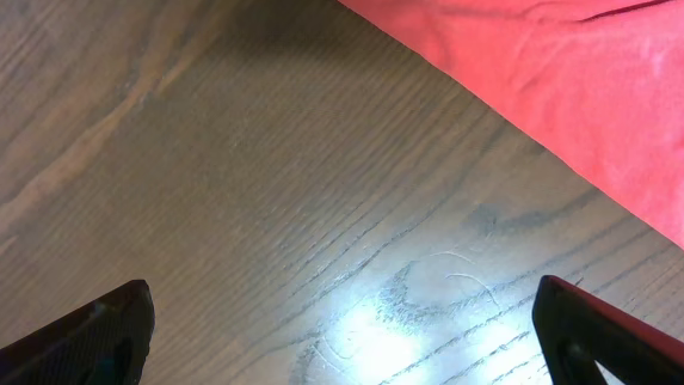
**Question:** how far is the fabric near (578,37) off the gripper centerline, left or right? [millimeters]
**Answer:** right by 130

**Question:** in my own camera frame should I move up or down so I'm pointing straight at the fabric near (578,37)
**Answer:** up

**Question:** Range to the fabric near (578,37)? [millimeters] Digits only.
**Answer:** 211

